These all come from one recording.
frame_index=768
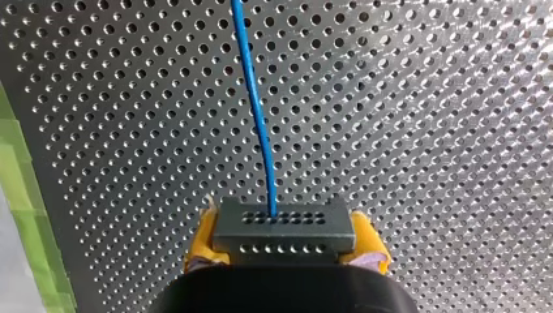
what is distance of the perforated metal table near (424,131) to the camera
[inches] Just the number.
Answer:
15.1
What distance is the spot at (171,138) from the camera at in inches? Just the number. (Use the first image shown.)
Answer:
15.5
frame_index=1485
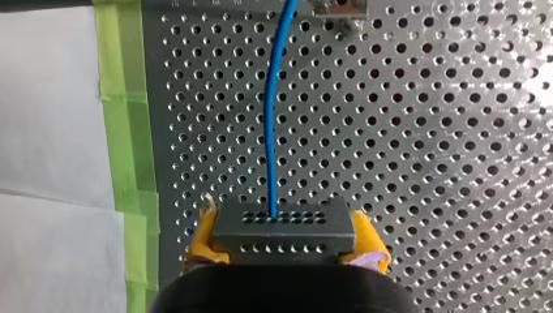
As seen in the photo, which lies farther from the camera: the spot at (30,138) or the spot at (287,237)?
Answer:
spot at (30,138)
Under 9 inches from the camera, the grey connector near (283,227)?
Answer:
yes
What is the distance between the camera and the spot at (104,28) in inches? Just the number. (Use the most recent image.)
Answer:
14.9
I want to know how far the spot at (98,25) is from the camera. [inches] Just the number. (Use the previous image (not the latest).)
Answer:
13.5
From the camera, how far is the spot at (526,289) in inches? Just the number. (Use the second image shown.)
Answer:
13.7
